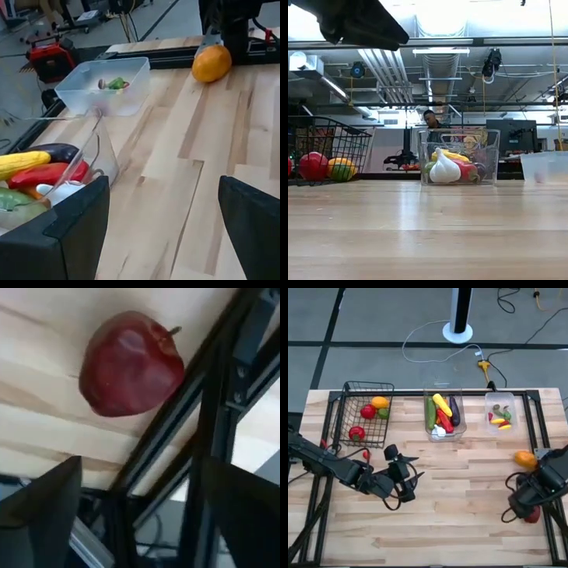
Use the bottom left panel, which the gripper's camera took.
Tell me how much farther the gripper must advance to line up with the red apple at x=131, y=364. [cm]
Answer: 6.4 cm
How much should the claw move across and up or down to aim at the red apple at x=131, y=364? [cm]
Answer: 0.7 cm left and 3.6 cm up
